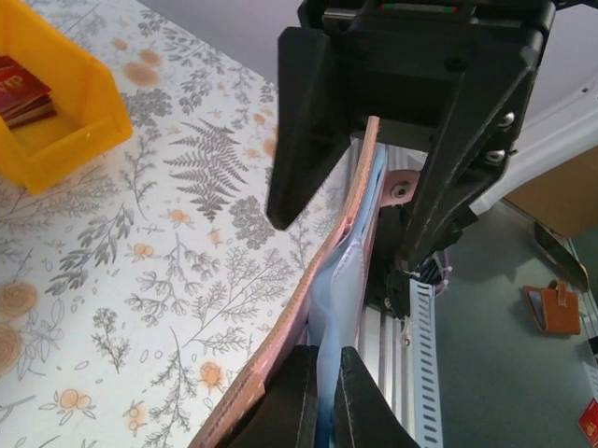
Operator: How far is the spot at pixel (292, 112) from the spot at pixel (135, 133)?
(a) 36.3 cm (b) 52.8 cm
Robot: a
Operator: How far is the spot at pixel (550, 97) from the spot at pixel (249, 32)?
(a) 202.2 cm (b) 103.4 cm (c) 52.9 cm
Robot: c
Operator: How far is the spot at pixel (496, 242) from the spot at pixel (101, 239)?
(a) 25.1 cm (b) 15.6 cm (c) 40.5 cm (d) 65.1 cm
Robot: d
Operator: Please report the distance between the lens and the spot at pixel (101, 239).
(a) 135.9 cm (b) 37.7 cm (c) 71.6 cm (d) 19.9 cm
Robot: b
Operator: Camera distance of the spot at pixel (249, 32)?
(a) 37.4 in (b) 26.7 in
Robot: b
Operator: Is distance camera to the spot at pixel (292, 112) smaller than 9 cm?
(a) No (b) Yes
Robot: a
